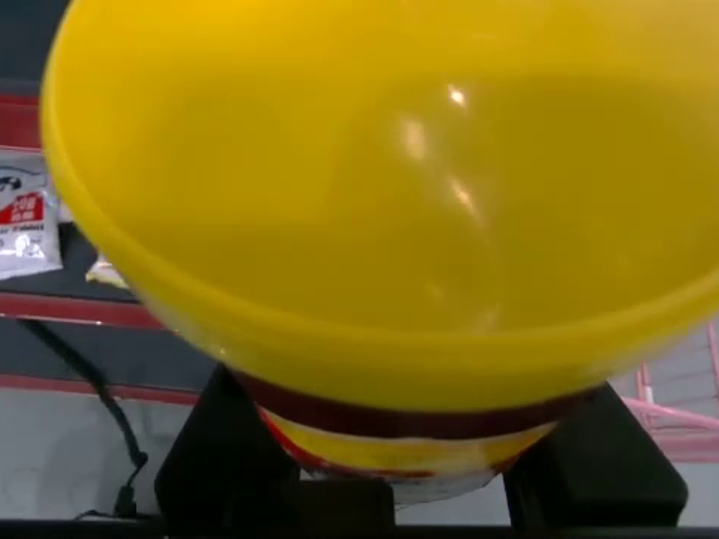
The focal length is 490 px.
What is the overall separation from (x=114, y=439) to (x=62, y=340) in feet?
0.793

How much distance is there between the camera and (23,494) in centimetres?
100.2

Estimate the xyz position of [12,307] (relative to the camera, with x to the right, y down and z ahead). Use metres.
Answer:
(-0.507, 0.056, 0.704)

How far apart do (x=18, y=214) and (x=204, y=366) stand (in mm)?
476

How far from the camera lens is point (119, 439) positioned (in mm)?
1040

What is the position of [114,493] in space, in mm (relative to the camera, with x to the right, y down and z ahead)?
(-515, 471, 1018)

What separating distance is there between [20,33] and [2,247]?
1.525 feet

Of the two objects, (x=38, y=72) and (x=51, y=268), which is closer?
(x=38, y=72)

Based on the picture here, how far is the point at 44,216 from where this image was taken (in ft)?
2.281

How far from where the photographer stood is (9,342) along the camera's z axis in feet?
3.417

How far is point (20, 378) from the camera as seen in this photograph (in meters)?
1.023

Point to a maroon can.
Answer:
(427, 195)

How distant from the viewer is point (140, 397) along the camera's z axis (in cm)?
104.8

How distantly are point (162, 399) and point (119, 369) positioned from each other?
111 millimetres

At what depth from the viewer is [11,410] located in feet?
3.457

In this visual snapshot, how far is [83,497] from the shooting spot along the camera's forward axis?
1.006m
